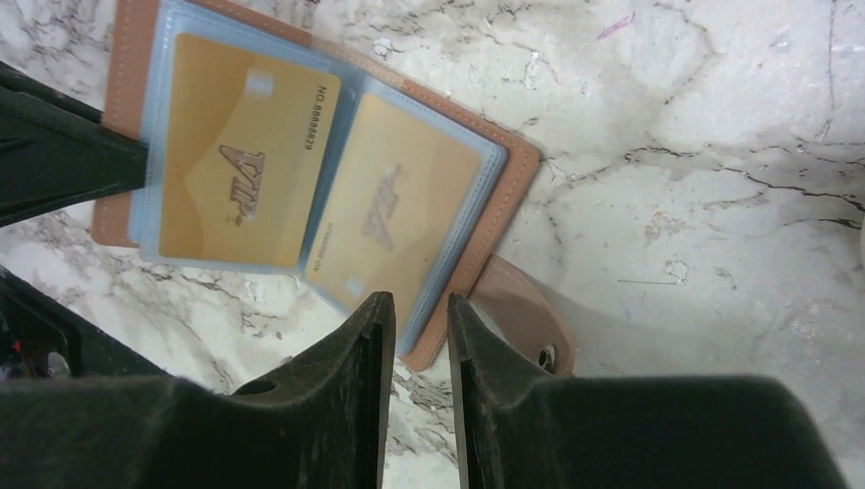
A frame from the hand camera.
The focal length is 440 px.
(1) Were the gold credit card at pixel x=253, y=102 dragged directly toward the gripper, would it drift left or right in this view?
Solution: right
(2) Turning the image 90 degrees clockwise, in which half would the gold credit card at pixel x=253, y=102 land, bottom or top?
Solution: top
